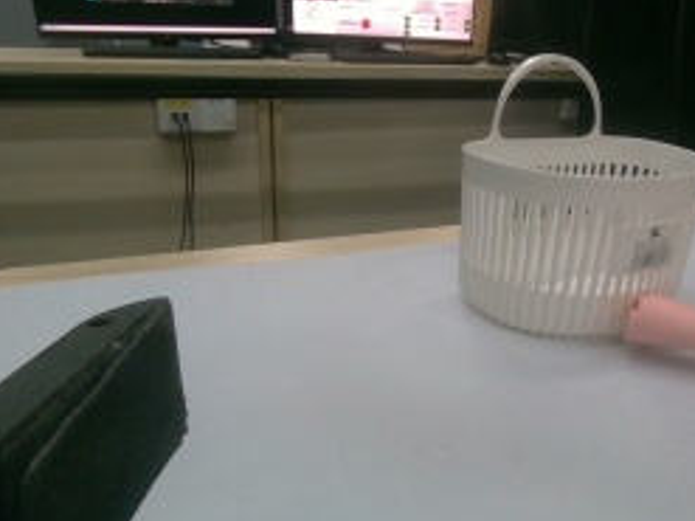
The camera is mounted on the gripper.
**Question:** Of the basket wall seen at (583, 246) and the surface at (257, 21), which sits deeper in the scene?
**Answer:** the surface at (257, 21)

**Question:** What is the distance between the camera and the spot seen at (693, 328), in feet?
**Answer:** approximately 1.0 feet

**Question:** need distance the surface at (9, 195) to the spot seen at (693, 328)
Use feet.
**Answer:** approximately 4.6 feet

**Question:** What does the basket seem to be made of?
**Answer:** White plastic

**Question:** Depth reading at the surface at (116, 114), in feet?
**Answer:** approximately 4.6 feet

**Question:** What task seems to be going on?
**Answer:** Possibly moving a pink object or basket

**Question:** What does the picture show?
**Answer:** A white slotted basket with an arched handle sits on a pale tabletop beside a partly visible pink object, with a dark gripper finger in the foreground and two monitors in the background.

